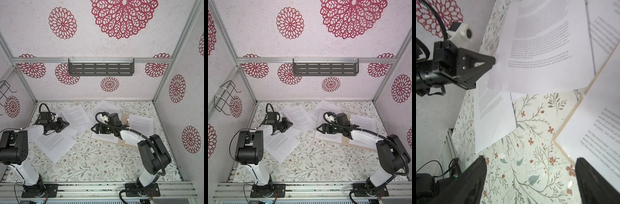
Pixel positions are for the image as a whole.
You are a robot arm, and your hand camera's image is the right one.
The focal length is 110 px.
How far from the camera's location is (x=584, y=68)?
0.18m

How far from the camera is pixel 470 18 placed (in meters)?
0.58

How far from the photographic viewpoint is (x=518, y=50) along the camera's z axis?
0.34 m

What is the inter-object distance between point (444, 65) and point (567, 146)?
268mm

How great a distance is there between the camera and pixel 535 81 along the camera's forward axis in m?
0.26

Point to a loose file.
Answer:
[545, 44]

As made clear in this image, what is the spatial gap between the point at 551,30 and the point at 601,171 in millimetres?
269

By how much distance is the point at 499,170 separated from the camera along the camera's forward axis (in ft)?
0.99

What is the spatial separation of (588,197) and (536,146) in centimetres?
15.7

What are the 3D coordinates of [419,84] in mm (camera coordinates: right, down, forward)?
(-211, -35, 276)

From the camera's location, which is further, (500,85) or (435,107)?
(435,107)

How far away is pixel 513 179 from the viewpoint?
263mm

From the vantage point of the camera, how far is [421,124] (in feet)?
2.03

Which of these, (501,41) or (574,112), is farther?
(501,41)

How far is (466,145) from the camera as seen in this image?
483 millimetres

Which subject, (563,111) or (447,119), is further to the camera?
(447,119)

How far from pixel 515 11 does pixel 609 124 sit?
16.86 inches

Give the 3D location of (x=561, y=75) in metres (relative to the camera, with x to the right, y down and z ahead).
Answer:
(0.087, -0.048, 0.214)
